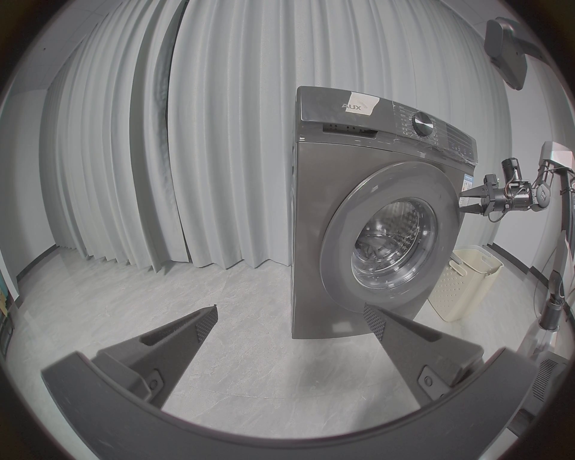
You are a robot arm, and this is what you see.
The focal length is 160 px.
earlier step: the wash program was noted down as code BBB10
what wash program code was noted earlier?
BBB10
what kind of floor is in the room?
a pale grey, marble-look floor
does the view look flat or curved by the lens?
it's strongly curved, with dark rounded corners like a fisheye lens.
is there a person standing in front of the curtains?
no, nobody's there
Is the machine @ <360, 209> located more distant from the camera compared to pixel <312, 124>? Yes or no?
Yes.
